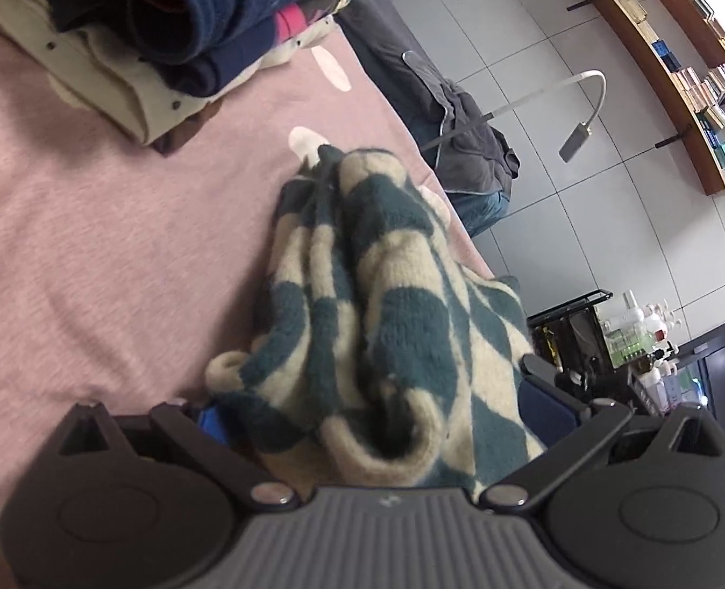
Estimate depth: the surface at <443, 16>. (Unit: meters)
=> Depth: 1.367 meters.
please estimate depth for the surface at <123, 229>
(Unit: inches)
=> Roughly 4.6 inches.
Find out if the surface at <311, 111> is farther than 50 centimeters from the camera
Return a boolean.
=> false
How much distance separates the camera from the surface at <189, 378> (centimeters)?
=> Estimated at 12.1 centimeters.
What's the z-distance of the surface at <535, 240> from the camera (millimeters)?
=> It's roughly 1357 millimeters from the lens.
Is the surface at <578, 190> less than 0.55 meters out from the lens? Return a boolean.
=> false
